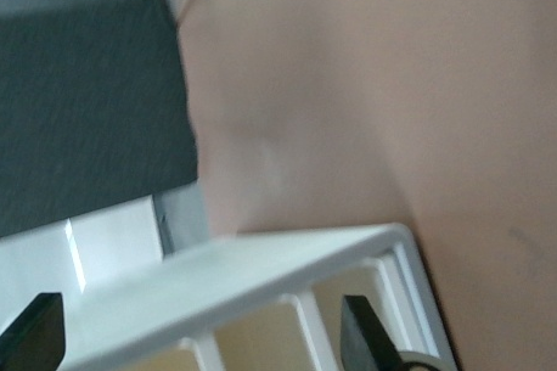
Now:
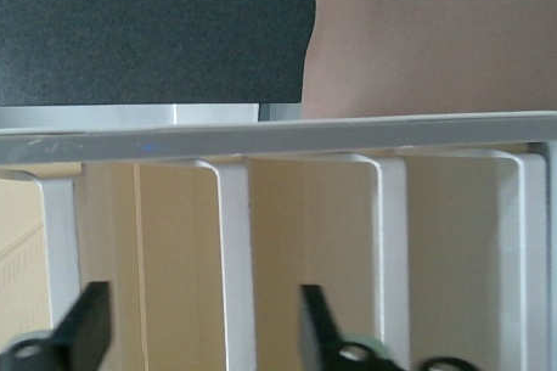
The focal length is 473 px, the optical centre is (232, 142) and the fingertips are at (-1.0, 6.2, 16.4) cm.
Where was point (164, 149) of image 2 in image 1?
[157, 343]
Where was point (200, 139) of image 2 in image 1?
[181, 327]
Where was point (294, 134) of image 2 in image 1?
[241, 299]
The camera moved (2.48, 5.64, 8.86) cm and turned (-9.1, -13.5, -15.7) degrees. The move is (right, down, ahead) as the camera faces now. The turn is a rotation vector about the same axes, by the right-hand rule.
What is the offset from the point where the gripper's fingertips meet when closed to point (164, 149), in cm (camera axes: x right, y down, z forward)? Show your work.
In image 1: (157, 343)
Lens distortion: small
Corrected for the turn = (157, 343) rotated by (9.1, 13.5, 15.7) degrees = (231, 246)
Disparity in y = 246 − 149 = 97 px
Pixels from centre = 246 − 142 = 104 px
Depth = (focal length × move down − pixels from centre × move ahead) / disparity = (473 × 5.64 − 104 × 8.86) / 97 = (2667.72 − 921.44) / 97 = 1746.28 / 97 = 18.0 cm
Right of the camera = (x − centre x) × depth / focal length = (164 − 232) × 18.0 / 473 = -2.6 cm
Down from the camera = (y − centre y) × depth / focal length = (149 − 142) × 18.0 / 473 = 0.3 cm
From the fingertips = (right, down, depth) − fingertips = (-2.6, 0.3, 18.0) − (-1.0, 6.2, 16.4) = (-1.6, -5.9, 1.6) cm
Would closing now pinch that exact spot? no
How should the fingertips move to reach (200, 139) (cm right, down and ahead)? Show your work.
In image 1: (181, 327)
Lens distortion: small
Corrected for the turn = (181, 327) rotated by (9.1, 13.5, 15.7) degrees = (256, 240)
Disparity in y = 240 − 139 = 101 px
Pixels from centre = 240 − 142 = 98 px
Depth = (focal length × move down − pixels from centre × move ahead) / disparity = (473 × 5.64 − 98 × 8.86) / 101 = (2667.72 − 868.28) / 101 = 1799.44 / 101 = 17.8 cm
Right of the camera = (x − centre x) × depth / focal length = (200 − 232) × 17.8 / 473 = -1.2 cm
Down from the camera = (y − centre y) × depth / focal length = (139 − 142) × 17.8 / 473 = -0.1 cm
From the fingertips = (right, down, depth) − fingertips = (-1.2, -0.1, 17.8) − (-1.0, 6.2, 16.4) = (-0.2, -6.3, 1.4) cm
Would closing now pinch that exact spot? no
